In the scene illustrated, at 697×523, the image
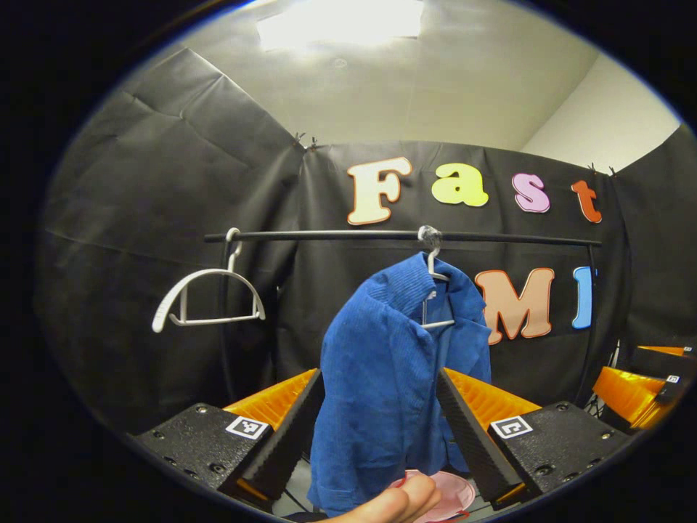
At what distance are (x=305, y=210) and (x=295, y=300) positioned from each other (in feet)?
1.30

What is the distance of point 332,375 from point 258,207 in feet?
2.21

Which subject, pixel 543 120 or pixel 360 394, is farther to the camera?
pixel 543 120

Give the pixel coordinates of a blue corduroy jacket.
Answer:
(389,392)

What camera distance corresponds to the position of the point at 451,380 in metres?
0.11

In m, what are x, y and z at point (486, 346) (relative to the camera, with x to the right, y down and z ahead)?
(0.227, 0.164, 0.317)

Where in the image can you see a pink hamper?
(451, 490)

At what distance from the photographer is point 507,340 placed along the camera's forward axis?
59.1 cm

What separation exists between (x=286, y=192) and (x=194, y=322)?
718 mm

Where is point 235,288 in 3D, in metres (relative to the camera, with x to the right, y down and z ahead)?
(-0.320, 0.084, 0.596)

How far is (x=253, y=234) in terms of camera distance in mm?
386

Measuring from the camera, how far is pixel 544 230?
659 mm

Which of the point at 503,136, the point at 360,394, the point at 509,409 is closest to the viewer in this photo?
the point at 509,409

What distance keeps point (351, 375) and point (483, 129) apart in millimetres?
2328

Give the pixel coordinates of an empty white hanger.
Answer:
(204, 301)

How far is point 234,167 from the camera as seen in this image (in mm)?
611

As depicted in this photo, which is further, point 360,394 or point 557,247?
point 557,247

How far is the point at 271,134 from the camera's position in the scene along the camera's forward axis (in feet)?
2.49

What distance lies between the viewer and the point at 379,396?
21.0 centimetres

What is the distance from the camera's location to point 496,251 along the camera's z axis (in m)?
0.68
